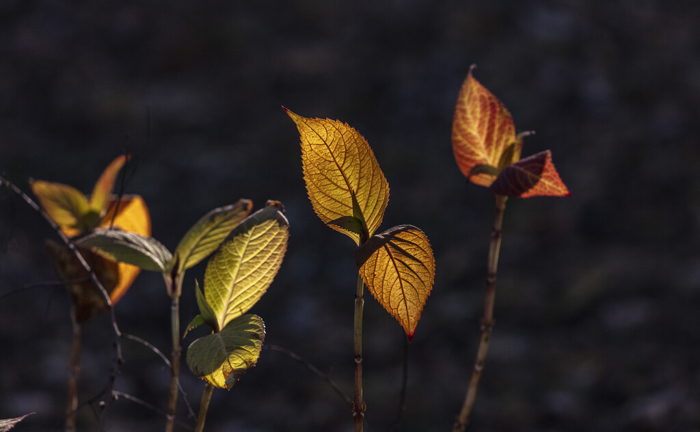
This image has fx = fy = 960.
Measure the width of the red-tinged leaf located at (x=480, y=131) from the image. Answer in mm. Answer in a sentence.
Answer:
The breadth of the red-tinged leaf located at (x=480, y=131) is about 44 mm.
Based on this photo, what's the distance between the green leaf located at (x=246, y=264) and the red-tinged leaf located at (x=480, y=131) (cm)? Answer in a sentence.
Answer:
The green leaf located at (x=246, y=264) and the red-tinged leaf located at (x=480, y=131) sit about 20.1 cm from each other.
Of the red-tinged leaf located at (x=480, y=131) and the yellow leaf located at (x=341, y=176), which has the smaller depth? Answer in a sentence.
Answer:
Between the red-tinged leaf located at (x=480, y=131) and the yellow leaf located at (x=341, y=176), the one closer to the camera is the yellow leaf.
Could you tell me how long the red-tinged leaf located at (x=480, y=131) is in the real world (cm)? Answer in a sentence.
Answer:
End to end, the red-tinged leaf located at (x=480, y=131) spans about 8.5 cm.
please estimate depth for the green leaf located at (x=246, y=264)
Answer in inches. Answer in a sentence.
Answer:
The depth of the green leaf located at (x=246, y=264) is 23.9 in.
